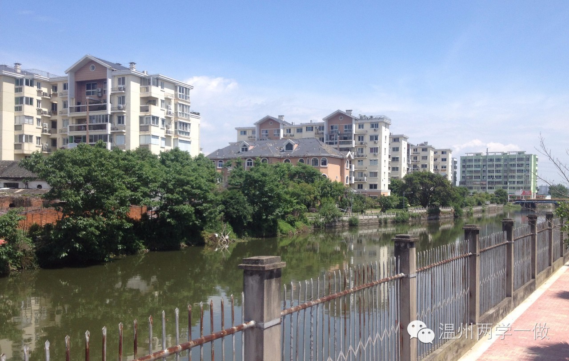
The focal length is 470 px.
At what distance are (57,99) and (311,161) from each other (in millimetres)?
25836

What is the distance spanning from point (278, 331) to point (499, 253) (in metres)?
6.75

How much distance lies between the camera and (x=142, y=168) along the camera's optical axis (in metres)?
25.6

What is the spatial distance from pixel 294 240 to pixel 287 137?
113ft

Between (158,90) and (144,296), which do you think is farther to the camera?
(158,90)

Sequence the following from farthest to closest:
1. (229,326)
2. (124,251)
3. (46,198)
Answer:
(124,251), (46,198), (229,326)

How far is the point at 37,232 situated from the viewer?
70.4 ft

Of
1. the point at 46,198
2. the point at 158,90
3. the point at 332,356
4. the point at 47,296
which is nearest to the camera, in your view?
the point at 332,356

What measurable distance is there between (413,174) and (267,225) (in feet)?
97.5

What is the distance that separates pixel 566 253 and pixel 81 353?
15.5 meters

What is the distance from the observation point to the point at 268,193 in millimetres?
33750

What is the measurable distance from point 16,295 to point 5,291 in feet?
2.52

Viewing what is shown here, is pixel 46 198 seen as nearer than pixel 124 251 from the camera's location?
Yes

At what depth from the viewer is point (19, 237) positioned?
19344 mm

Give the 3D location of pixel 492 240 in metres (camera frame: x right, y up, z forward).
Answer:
(3.72, -1.07, 8.33)

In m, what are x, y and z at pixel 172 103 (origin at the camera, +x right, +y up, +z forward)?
(-10.23, 7.08, 42.62)

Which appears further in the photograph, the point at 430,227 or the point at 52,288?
the point at 430,227

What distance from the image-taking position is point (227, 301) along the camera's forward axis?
50.2ft

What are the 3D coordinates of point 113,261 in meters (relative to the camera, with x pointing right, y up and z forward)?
(-8.42, -4.00, 22.88)

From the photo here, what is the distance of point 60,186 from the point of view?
20656 millimetres

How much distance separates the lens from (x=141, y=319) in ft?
44.7

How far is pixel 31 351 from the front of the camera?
1096 cm

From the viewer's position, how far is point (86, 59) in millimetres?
40844
